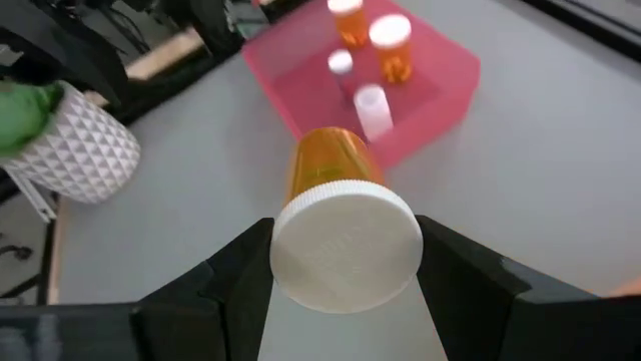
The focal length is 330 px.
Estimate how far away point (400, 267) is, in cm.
9.5
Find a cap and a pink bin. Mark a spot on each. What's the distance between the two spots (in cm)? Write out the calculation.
Cap: at (346, 254), depth ≈ 9.2 cm
Pink bin: at (285, 53), depth ≈ 46.3 cm
Offset across the image ≈ 20.6 cm
Depth offset = 46.3 − 9.2 = 37.1 cm
Straight-line distance = √(offset across the image² + depth offset²) = √(20.6² + 37.1²) = 42.4 cm
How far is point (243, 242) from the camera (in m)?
0.09
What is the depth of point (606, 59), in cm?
32.3
